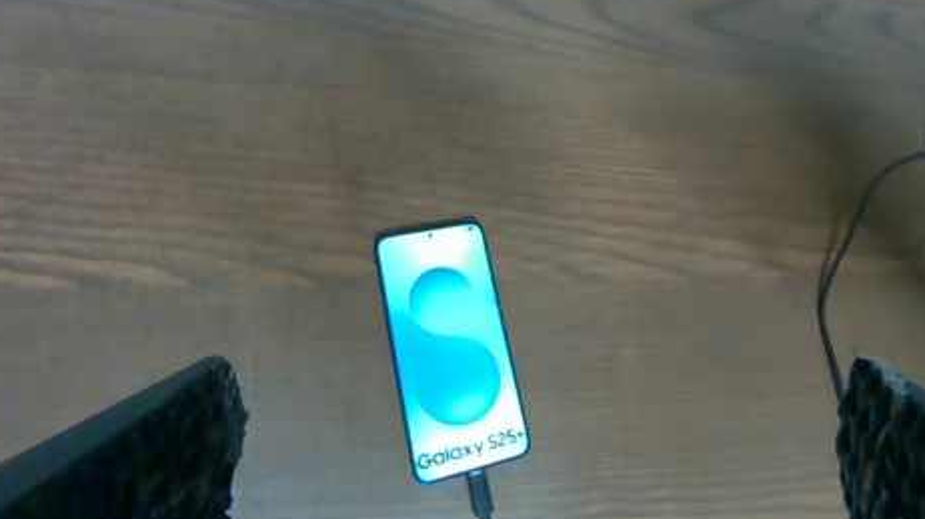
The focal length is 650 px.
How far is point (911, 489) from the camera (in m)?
0.084
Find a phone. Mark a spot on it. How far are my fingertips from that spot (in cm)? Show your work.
Where the fingertips would meet: at (546, 403), depth: about 9.5 cm
Phone: at (443, 315), depth: about 43.2 cm
Forward = object depth - fingertip depth = 43.2 - 9.5 = 33.7 cm
Right of the fingertips: about -7.2 cm
Down from the fingertips: about 6.1 cm
Total distance = sqrt(forward^2 + right^2 + down^2) = sqrt(33.7^2 + (-7.2)^2 + 6.1^2) = 35.0 cm
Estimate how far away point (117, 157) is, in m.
0.414
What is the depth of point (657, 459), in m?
0.450
